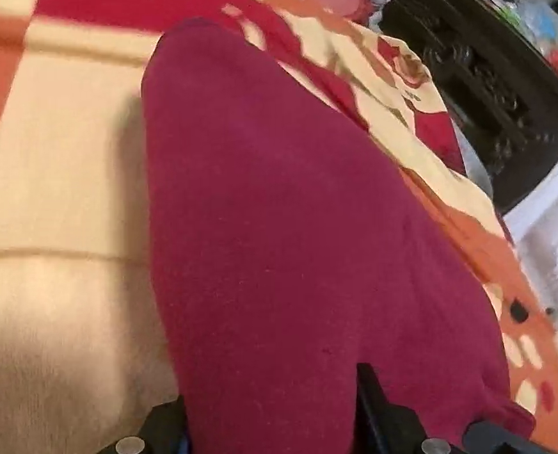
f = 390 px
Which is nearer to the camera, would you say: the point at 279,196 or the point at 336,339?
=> the point at 336,339
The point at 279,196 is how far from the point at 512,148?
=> about 39 inches
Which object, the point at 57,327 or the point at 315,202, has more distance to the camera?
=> the point at 315,202
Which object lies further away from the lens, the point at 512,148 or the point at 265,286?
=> the point at 512,148
